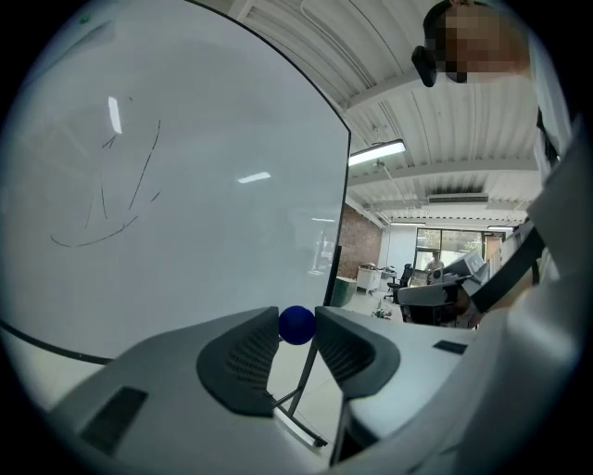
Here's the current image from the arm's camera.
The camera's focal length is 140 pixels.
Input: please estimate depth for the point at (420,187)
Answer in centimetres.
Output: 273.6 centimetres
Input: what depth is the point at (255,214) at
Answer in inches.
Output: 11.5 inches
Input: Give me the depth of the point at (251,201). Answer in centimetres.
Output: 28.4 centimetres
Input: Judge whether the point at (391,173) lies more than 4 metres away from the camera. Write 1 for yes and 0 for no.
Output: 0
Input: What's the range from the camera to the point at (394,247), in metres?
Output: 5.253 metres
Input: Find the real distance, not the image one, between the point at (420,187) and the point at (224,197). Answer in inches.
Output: 167.6 inches
